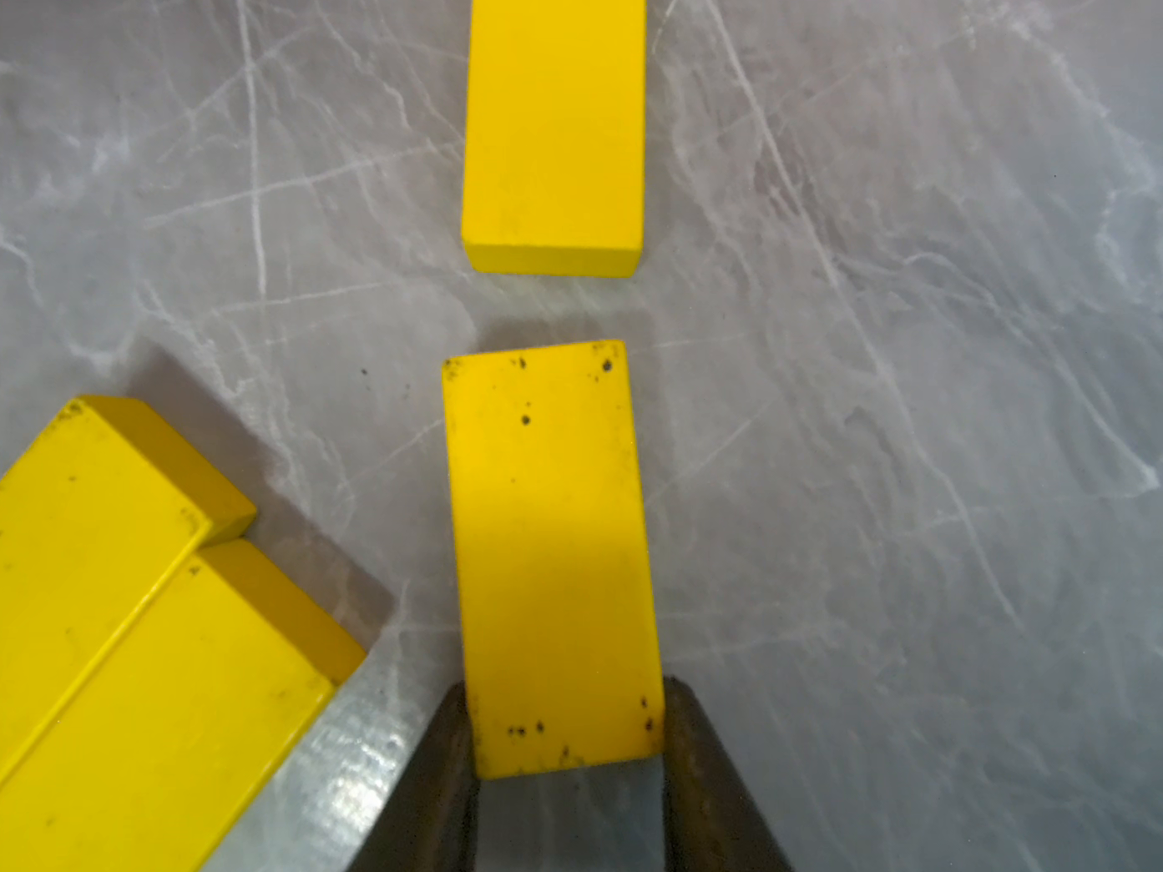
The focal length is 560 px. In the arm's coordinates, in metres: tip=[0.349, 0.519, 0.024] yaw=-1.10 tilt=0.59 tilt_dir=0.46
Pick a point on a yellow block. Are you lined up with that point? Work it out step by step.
Yellow block: at (551, 555)
Spot straight below the gripper: (576, 715)
Gap right in the picture ≈ -0.003 m
Gap up in the picture ≈ 0.026 m
Picture right, in the arm's axes = (cos(yaw), sin(yaw)) = (cos(-1.10), sin(-1.10)) = (0.454, -0.891)
Picture up, in the arm's axes = (-sin(yaw), cos(yaw)) = (0.891, 0.454)
Move = gap right × picture right + gap up × picture up = -0.003 × (0.454, -0.891) + 0.026 × (0.891, 0.454) = (0.022, 0.014) m
New position = tip + move = (0.349, 0.519) + (0.022, 0.014) = (0.371, 0.533) m
Length of the move = √(0.022² + 0.014²) = 0.026 m
Lined up (within 0.02 m)? 0.026 ≥ 0.02, so no
